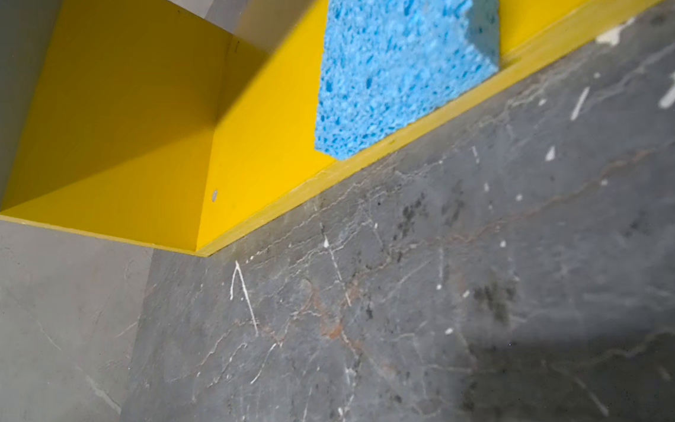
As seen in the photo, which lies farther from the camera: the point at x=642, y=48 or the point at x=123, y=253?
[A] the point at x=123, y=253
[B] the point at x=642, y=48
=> A
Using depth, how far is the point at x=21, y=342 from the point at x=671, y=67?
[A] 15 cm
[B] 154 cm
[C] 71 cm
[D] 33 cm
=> C
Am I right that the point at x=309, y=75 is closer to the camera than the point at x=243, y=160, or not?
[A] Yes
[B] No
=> A
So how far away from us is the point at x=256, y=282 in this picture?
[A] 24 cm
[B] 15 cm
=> A
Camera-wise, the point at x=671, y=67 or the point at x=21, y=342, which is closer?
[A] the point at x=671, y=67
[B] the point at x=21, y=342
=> A
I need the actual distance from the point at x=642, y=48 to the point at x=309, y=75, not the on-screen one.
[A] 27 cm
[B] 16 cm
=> B
